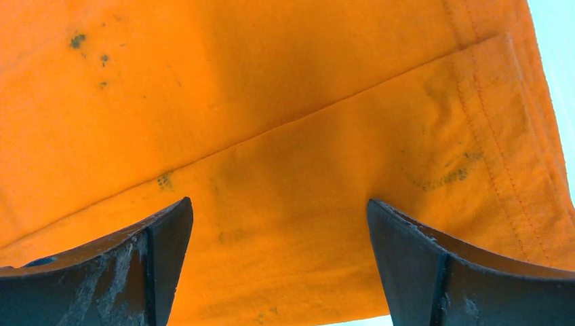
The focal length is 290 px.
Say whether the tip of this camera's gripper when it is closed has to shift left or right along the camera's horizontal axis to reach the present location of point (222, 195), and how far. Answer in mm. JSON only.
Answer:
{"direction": "left", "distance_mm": 35}

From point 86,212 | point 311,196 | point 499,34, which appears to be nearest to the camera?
point 499,34

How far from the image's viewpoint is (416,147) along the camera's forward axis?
13.9 cm

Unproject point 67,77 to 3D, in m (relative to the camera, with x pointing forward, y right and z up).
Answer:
(0.186, -0.142, 0.056)

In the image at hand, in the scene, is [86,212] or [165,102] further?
[86,212]

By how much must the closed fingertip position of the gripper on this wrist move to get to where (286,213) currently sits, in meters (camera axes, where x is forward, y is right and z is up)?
(0.015, 0.003, -0.007)

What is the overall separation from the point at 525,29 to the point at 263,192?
0.14 m

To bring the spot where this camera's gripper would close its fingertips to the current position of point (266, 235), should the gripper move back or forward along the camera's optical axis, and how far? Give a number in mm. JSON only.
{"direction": "forward", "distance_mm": 21}

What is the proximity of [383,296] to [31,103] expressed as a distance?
0.26 m

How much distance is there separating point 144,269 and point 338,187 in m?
0.10

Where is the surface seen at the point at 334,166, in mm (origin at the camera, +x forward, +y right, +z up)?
(151, 24, -1)

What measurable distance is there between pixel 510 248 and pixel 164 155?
0.19 metres

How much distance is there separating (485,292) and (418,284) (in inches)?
1.31

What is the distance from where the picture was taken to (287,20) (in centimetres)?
14.3

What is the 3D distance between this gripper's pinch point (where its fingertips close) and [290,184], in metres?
0.02

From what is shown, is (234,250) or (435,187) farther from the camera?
(234,250)

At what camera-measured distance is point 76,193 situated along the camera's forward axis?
205mm

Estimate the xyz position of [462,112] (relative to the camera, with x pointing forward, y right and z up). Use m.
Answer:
(0.130, 0.079, 0.024)

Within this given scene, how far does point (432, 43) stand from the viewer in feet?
0.42

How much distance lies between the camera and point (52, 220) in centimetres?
21.7

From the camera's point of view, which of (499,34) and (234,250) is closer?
(499,34)

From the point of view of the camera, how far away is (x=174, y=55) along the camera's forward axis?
163 millimetres

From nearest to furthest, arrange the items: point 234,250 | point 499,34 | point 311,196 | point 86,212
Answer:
point 499,34 < point 311,196 < point 234,250 < point 86,212

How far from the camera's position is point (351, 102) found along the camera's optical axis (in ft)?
0.47

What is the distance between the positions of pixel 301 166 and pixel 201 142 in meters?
0.06

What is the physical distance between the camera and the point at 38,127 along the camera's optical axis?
7.94 inches

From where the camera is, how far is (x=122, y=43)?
17.0 centimetres
